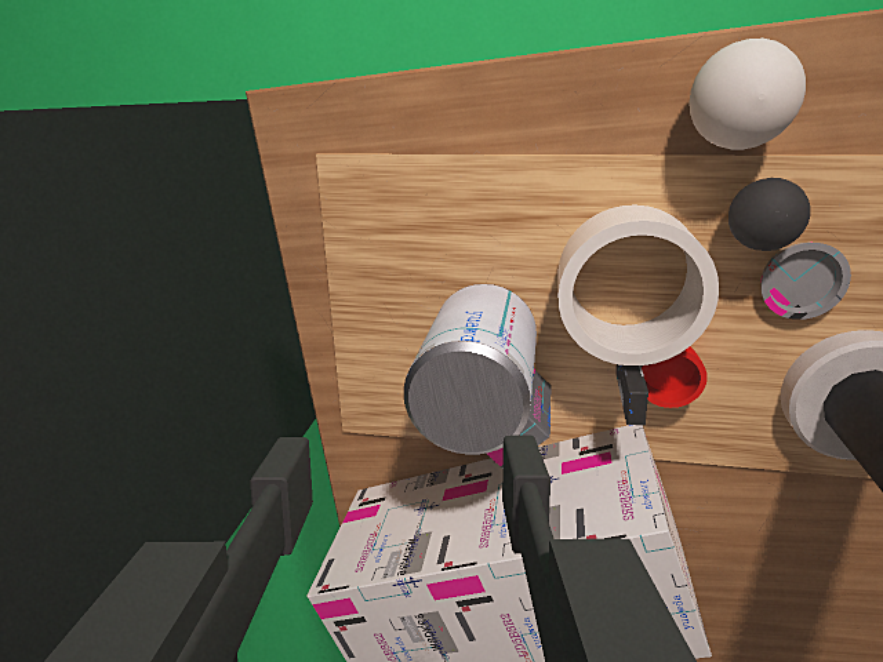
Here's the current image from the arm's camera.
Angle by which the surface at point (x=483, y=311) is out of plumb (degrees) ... 0°
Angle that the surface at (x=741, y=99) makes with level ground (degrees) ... 19°
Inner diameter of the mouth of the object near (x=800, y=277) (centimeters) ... 4.2 cm
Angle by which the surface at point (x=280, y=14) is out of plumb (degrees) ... 90°
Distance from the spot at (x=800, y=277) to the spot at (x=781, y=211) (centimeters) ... 7.3 cm
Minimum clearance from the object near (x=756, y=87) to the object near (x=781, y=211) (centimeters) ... 2.1 cm
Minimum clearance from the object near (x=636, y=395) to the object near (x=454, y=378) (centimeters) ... 5.8 cm
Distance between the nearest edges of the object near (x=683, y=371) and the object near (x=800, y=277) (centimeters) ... 5.3 cm
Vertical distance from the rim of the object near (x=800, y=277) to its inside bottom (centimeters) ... 0.6 cm
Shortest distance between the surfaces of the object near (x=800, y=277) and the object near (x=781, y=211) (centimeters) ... 1.2 cm
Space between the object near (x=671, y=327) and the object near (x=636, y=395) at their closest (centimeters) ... 0.6 cm
